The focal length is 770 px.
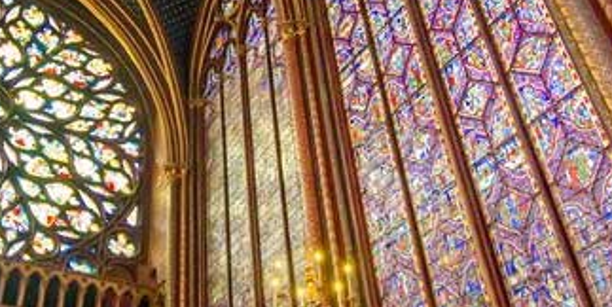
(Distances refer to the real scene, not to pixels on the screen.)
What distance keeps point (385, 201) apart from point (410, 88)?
4.25ft

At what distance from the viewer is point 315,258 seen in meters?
7.82

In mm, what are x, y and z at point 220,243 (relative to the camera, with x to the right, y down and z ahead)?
(-1321, 1379, 11640)

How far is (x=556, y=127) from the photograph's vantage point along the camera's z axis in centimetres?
667

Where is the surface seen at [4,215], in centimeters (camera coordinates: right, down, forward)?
(-480, 98, 1180)

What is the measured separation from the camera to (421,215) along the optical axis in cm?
779

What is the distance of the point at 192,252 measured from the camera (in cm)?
1184

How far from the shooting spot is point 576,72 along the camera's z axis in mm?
6493

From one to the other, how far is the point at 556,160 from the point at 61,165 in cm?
904

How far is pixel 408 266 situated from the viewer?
7.75m

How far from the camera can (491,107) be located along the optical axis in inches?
290

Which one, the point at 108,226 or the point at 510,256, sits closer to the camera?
the point at 510,256

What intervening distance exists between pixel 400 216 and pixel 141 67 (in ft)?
26.4

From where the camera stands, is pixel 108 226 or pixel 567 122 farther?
pixel 108 226

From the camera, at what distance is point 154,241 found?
13038 mm

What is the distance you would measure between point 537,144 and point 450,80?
150 cm

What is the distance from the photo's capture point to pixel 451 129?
7.65m

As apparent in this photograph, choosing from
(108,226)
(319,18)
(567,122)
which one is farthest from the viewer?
(108,226)

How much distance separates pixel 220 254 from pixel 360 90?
3.66 metres

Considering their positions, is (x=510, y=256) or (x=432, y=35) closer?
(x=510, y=256)

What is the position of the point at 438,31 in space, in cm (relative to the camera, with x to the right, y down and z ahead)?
(141, -131, 840)

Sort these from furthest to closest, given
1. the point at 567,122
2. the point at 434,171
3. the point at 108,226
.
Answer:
the point at 108,226 → the point at 434,171 → the point at 567,122

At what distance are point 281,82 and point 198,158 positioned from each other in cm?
254
